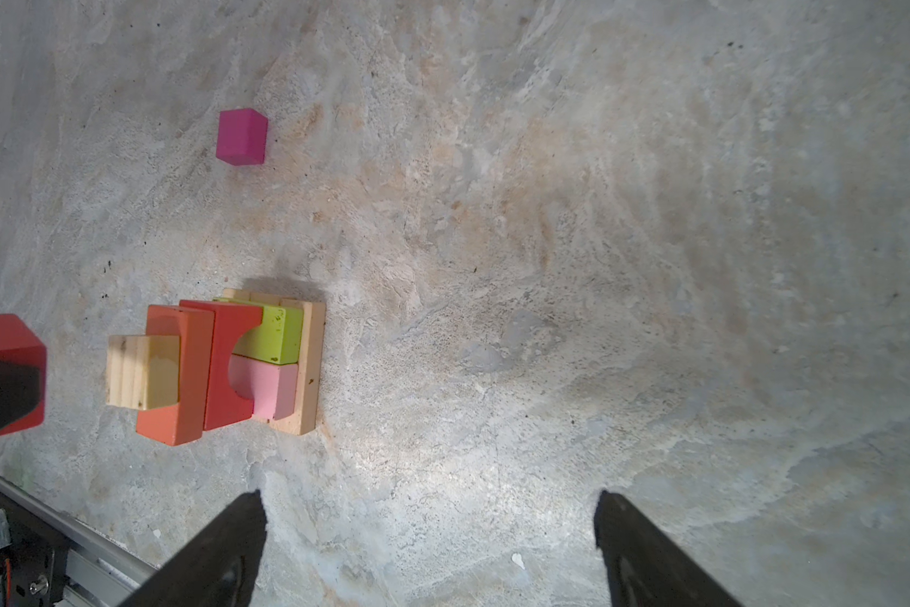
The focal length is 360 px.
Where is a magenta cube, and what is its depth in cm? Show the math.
Pixel: (241, 135)
Edge pixels: (218, 134), (266, 139)
Span in pixels = sqrt((266 - 218)^2 + (139 - 134)^2) = 48 px
Physical span: about 3.3 cm
Depth = focal length * physical span / span in pixels = 360 * 3.3 / 48 = 24.8 cm
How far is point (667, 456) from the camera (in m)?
0.16
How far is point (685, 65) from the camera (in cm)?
16.4
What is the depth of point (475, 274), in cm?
19.6
